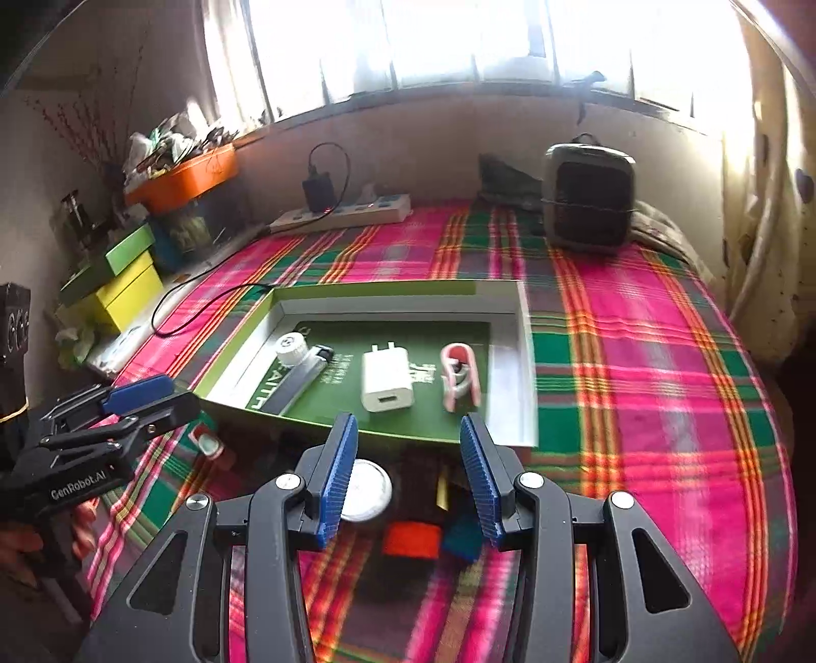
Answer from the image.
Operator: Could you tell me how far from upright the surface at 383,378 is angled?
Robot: 90°
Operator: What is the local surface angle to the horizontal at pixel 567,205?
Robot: 84°
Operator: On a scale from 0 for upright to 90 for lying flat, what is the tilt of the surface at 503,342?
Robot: 86°
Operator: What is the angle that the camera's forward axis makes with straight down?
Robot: 50°
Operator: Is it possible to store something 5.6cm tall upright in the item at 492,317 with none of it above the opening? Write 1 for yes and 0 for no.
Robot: 0
